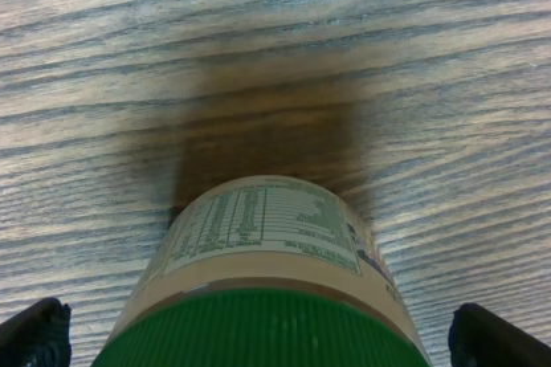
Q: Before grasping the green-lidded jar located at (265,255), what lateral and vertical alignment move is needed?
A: Left 1 millimeter and up 24 millimeters
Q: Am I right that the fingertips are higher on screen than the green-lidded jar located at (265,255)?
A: No
